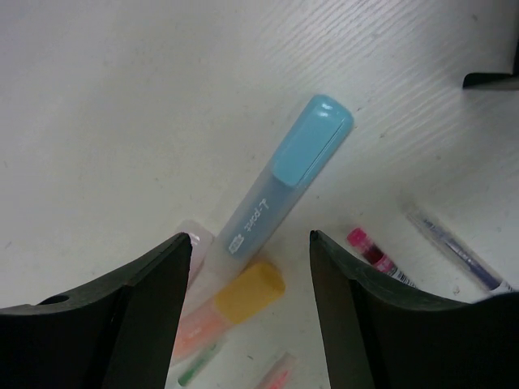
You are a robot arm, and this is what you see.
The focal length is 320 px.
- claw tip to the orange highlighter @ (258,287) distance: 4cm
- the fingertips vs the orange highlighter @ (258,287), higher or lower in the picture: higher
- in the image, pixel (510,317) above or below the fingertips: below
